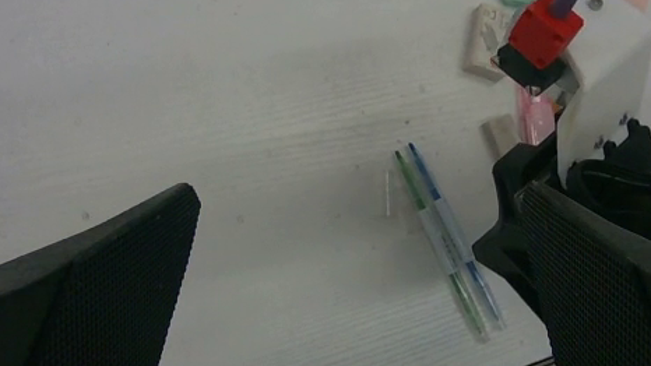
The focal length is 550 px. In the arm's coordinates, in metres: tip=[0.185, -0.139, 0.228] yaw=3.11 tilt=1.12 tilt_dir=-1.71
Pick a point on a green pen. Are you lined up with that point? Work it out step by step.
Green pen: at (432, 228)
Spot straight below the gripper: (291, 255)
Error right in the image ≈ 0.097 m
Error up in the image ≈ 0.020 m
Image right, in the arm's axes = (cos(yaw), sin(yaw)) = (cos(3.11), sin(3.11)) = (-1.000, 0.032)
Image up, in the arm's axes = (-sin(yaw), cos(yaw)) = (-0.032, -1.000)
Move = error right × image right + error up × image up = 0.097 × (-1.000, 0.032) + 0.020 × (-0.032, -1.000) = (-0.098, -0.017) m
New position = tip + move = (0.185, -0.139) + (-0.098, -0.017) = (0.087, -0.156) m
Distance to move = √((-0.098)² + (-0.017)²) = 0.099 m
Lined up (within 0.02 m)? 0.099 ≥ 0.02, so no
